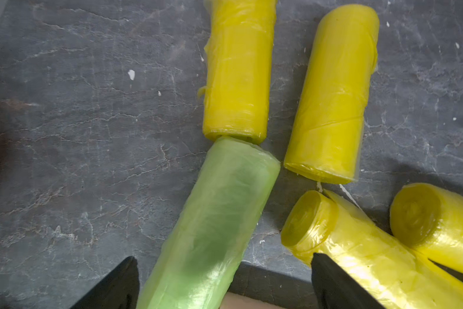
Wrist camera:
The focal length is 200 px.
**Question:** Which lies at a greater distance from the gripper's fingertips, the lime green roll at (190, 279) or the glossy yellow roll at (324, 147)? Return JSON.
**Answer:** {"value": "glossy yellow roll"}

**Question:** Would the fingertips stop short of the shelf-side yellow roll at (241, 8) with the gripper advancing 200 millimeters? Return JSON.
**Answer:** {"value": false}

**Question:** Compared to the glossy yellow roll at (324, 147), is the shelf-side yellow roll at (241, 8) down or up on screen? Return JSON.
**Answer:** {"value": "up"}

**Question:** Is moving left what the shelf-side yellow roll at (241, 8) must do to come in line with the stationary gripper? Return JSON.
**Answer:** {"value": true}

